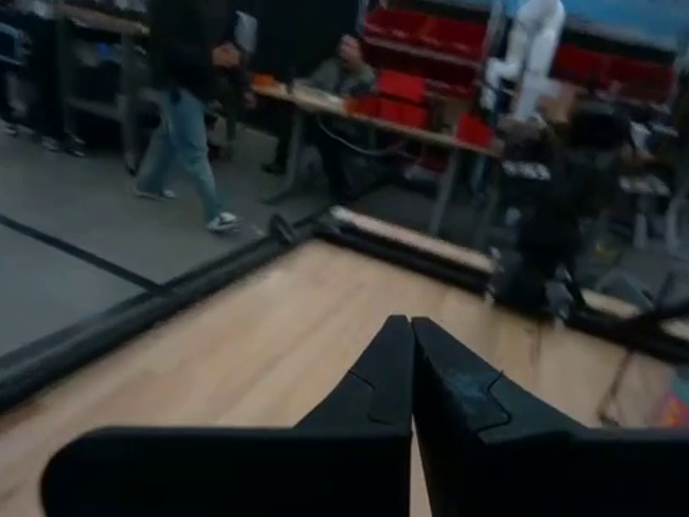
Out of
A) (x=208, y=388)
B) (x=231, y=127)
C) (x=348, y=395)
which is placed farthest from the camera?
(x=231, y=127)

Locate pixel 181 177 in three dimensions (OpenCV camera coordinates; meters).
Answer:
(-1.281, -0.642, 3.766)

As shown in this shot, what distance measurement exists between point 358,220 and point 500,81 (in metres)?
2.117

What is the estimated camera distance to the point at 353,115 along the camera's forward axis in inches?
127.86

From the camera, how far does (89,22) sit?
3666 mm

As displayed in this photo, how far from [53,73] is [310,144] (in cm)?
210.1

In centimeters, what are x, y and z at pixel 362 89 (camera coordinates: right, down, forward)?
(13.2, -119.6, 330.1)

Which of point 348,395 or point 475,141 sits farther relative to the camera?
point 475,141

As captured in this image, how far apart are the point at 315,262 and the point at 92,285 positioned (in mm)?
1804

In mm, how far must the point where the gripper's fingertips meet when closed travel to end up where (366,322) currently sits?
493

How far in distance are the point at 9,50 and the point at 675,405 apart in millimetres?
4740

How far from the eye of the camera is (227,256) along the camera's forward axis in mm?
2672

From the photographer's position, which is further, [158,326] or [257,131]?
[257,131]

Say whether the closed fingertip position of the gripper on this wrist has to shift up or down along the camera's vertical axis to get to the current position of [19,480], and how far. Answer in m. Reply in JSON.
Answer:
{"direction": "down", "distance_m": 0.132}

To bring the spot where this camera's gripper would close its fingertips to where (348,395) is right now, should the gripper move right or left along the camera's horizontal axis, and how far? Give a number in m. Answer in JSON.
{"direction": "left", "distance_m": 0.017}

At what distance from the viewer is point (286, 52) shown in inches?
160.09

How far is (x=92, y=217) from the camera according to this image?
284.7 centimetres

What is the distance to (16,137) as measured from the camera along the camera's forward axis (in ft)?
12.965

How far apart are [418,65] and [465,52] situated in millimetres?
412

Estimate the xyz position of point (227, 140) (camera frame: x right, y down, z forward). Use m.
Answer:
(-1.133, -1.156, 4.626)

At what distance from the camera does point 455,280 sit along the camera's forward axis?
29.76 inches

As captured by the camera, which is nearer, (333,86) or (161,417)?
(161,417)

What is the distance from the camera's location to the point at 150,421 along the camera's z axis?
0.393m

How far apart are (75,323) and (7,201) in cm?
144.2

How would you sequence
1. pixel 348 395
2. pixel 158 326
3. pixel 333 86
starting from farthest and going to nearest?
pixel 333 86 → pixel 158 326 → pixel 348 395

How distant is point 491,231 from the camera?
310.6 cm

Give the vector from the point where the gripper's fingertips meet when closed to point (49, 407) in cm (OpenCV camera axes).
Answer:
(-25.6, 10.1, 28.1)
